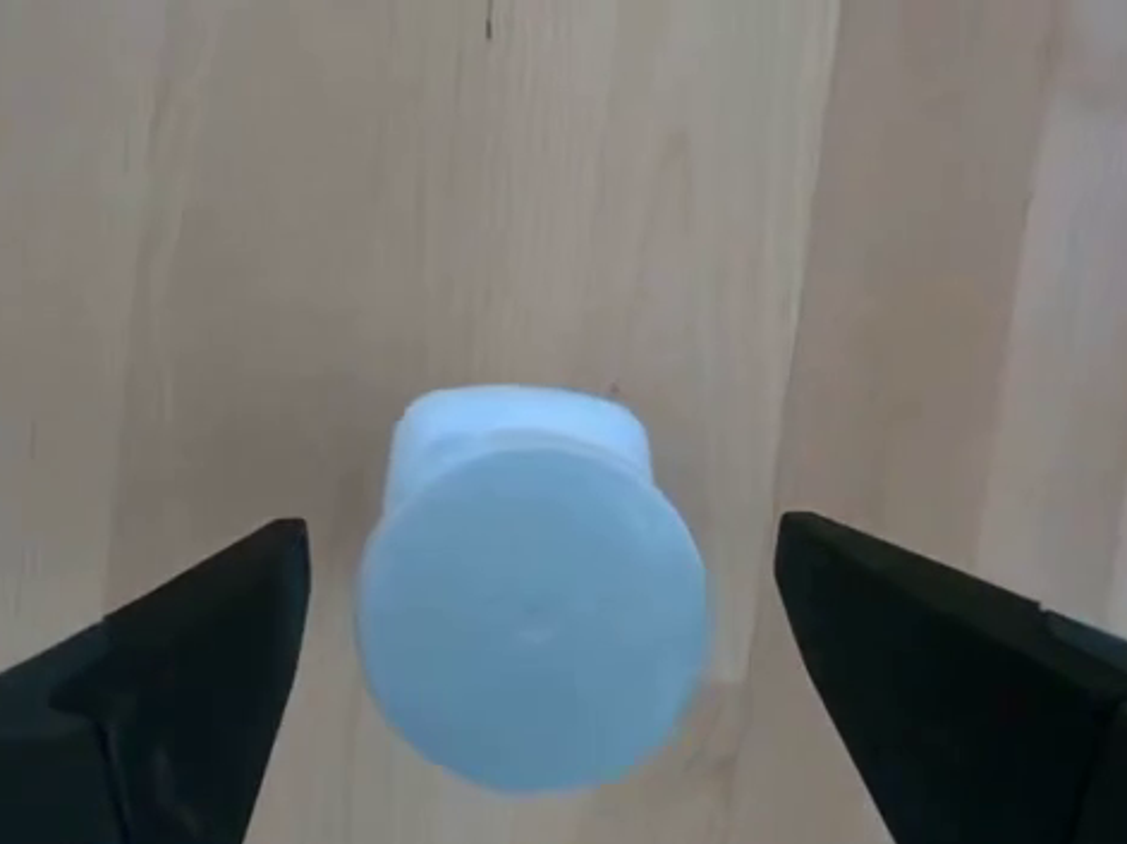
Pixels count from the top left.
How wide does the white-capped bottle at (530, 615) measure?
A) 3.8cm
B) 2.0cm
A
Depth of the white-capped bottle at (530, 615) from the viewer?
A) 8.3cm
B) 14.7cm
A
